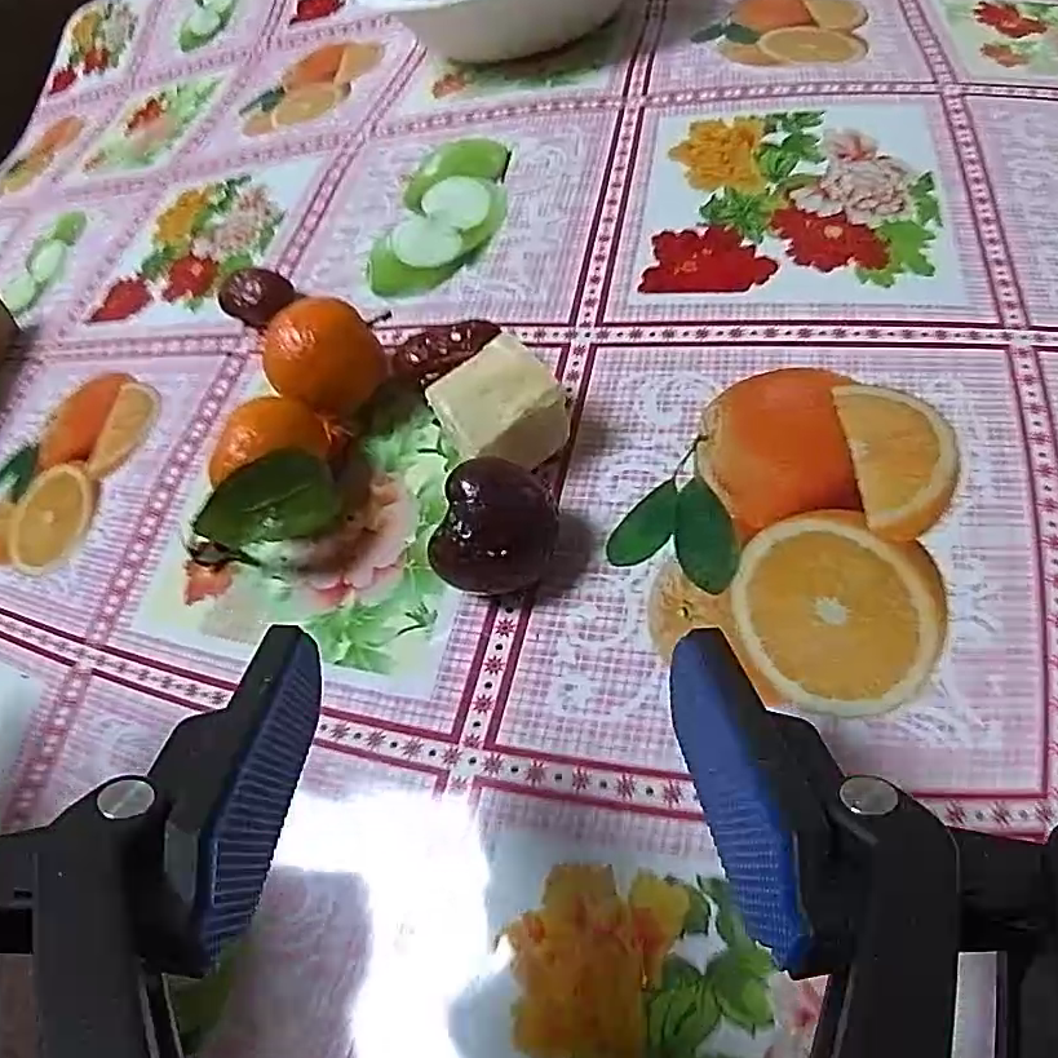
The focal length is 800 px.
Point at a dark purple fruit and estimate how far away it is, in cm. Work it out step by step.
Position in the image: (494, 543)
Edges: (479, 593), (514, 464)
Size in pixels = sqrt((514 - 479)^2 + (593 - 464)^2) = 134 px
Real size: about 3.0 cm
Distance from the camera = focal length * real size / size in pixels = 800 * 3.0 / 134 = 17.9 cm
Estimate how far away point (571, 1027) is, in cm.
11.9
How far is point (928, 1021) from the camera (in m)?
0.045
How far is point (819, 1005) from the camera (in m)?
0.107
